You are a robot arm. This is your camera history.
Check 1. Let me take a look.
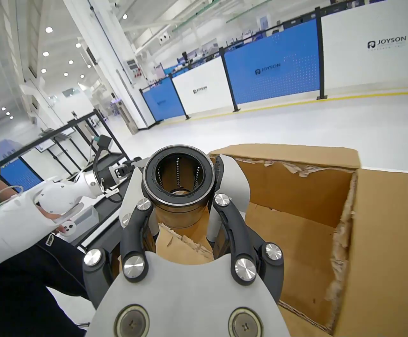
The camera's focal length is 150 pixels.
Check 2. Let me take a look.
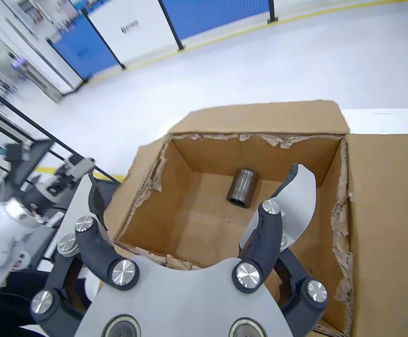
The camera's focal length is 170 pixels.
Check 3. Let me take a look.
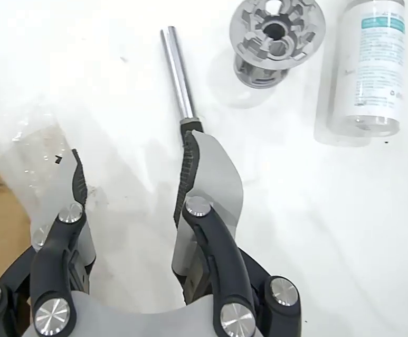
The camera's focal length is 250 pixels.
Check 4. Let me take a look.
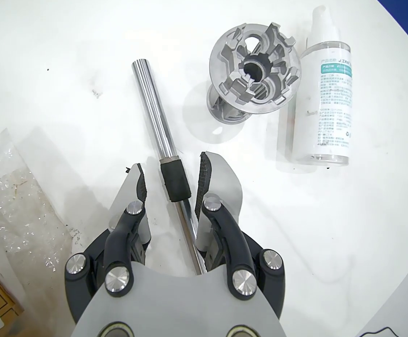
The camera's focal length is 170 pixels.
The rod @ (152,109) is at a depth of 14.4 centimeters.
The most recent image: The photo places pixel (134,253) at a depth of 7.5 centimeters.
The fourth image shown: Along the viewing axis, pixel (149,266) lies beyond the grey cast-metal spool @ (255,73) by 4.1 centimeters.
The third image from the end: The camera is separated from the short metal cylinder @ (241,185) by 36.9 centimeters.
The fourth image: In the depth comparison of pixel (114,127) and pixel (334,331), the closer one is pixel (114,127).
